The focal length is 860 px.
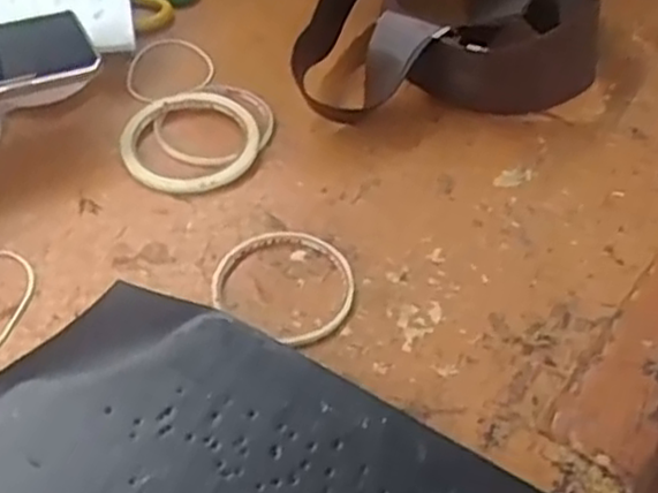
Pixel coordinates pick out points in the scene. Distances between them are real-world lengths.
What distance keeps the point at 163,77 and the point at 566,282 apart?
34.0cm

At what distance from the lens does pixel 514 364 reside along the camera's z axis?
491mm

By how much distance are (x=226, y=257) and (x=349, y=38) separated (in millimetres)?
268

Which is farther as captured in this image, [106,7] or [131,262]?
[106,7]

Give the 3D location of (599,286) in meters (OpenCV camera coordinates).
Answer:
(0.168, 0.025, 0.528)

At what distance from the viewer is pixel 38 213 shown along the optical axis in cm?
55.7

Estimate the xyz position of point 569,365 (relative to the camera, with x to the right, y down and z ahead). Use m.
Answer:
(0.138, 0.068, 0.488)

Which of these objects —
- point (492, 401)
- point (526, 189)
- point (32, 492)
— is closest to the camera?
point (32, 492)

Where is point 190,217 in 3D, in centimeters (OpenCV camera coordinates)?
(-8.9, -1.9, 56.0)

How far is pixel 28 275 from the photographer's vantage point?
1.716ft

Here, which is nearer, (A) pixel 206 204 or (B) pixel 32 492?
(B) pixel 32 492

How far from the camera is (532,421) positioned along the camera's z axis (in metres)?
0.466

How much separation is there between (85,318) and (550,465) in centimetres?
27.1

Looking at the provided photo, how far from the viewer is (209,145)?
60.7 centimetres

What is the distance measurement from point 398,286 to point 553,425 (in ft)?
0.412

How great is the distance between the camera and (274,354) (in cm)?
46.2

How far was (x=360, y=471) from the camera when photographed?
0.420 m

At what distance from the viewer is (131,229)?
55.1 cm

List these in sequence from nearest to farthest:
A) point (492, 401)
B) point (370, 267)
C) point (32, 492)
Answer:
point (32, 492)
point (492, 401)
point (370, 267)

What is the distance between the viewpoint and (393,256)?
1.772 feet

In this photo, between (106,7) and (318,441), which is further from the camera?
(106,7)

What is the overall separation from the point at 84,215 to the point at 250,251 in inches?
4.35

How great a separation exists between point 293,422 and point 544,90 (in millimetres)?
337
